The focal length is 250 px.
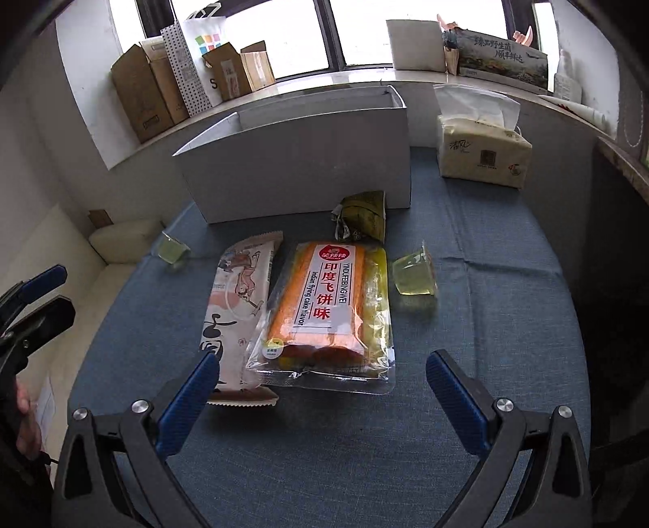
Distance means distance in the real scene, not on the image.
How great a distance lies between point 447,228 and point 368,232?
0.091 meters

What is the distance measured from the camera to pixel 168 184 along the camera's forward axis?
60.6 cm

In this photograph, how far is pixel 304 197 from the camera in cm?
28.6

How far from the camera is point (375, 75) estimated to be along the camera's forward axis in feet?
1.311

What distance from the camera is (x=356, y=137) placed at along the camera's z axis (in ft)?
0.710

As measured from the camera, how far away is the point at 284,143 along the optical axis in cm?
23.2

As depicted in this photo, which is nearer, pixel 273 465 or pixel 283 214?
pixel 273 465

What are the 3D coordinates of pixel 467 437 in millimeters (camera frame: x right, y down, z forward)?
(51, 54, 62)

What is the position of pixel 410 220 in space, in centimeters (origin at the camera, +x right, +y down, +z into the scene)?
(10.1, -6.6, 25.7)

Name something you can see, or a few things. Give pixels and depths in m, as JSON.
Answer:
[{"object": "glossy orange flatbread pack", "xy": [325, 300], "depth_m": 0.164}, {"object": "matte white box", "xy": [300, 162], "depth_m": 0.248}]

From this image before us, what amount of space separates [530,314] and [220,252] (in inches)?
13.34

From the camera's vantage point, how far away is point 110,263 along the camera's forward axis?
0.925 metres

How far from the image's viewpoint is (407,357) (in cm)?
16.6

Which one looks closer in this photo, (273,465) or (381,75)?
(273,465)

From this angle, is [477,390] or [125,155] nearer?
[477,390]

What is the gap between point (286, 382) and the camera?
0.129m

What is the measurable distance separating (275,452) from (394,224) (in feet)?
0.790

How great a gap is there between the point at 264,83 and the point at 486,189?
83.3 centimetres
